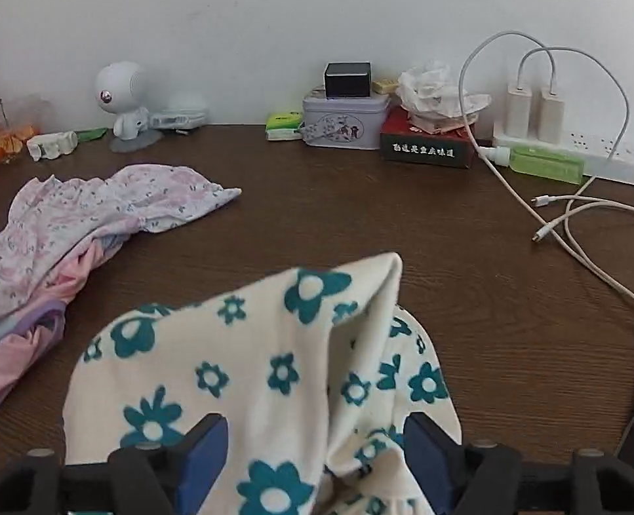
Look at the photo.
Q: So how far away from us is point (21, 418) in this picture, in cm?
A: I'd say 30.3 cm.
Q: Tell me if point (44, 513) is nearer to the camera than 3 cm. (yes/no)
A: no
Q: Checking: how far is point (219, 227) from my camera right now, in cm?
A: Point (219, 227) sits about 48.5 cm away.
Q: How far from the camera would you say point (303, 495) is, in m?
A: Around 0.152 m.
